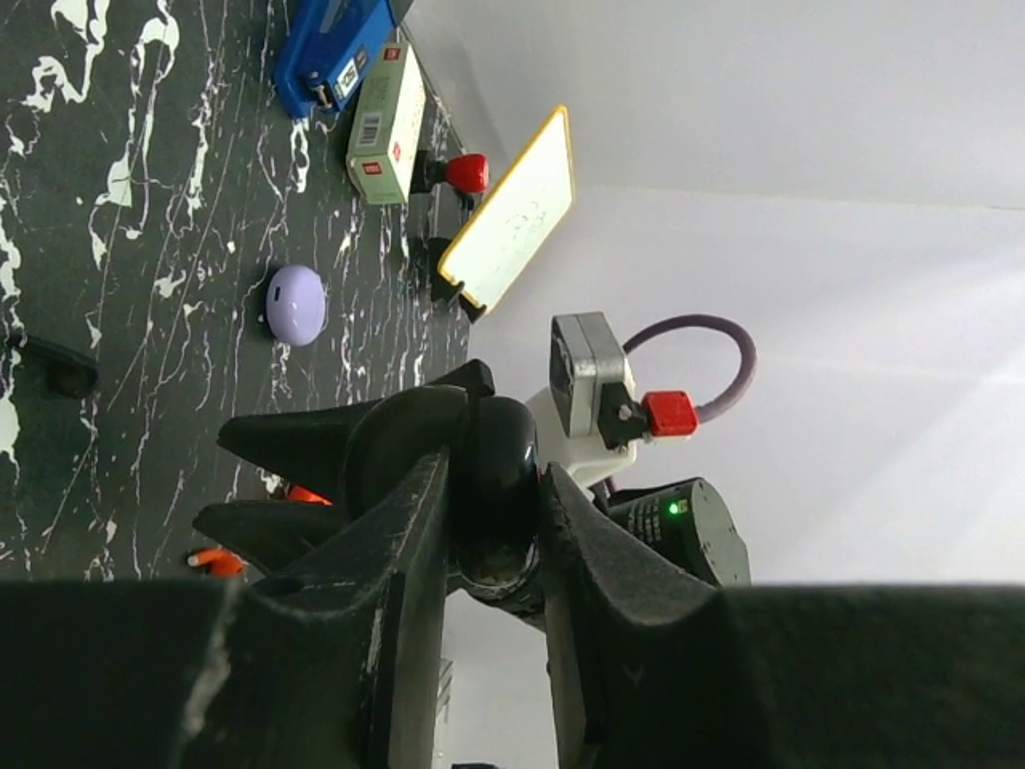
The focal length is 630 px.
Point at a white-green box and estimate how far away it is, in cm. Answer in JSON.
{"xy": [393, 96], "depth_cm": 46.3}
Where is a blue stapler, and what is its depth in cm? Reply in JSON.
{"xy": [337, 39], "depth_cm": 37.1}
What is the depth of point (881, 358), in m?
0.87
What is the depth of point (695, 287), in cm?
92.7
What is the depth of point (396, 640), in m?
0.08
